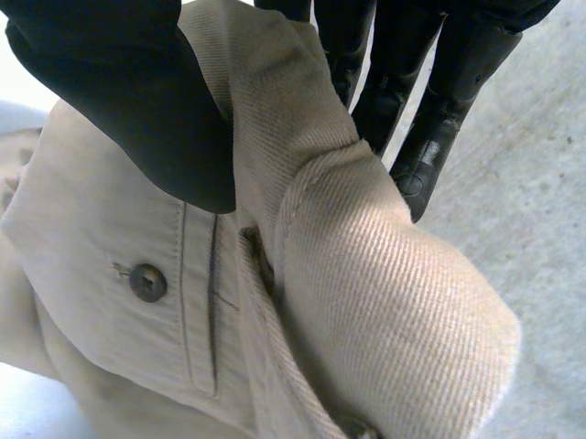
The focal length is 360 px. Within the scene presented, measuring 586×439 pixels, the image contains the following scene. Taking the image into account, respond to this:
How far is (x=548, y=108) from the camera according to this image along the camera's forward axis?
572 millimetres

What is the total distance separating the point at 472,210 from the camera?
62.2cm

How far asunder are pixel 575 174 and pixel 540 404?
1.186 feet

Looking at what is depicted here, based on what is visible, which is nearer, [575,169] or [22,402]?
[22,402]

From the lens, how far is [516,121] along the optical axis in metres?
0.59

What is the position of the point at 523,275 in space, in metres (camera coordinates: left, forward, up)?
(-0.377, 0.577, -0.096)

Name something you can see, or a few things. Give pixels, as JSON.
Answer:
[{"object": "waistband", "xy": [198, 302]}]

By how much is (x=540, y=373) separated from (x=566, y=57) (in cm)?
50.0

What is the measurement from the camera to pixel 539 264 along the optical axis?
0.57m

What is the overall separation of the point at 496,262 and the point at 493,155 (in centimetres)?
18.3

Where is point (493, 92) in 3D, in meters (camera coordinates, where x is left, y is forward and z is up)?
(-0.351, 0.615, 0.213)

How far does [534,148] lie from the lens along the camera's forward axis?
1.902 ft

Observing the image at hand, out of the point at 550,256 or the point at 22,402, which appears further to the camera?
the point at 550,256

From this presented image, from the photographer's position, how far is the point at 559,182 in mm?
560

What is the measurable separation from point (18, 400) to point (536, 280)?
677 mm

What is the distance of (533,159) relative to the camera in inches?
22.82

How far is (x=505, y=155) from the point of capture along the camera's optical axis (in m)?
0.60
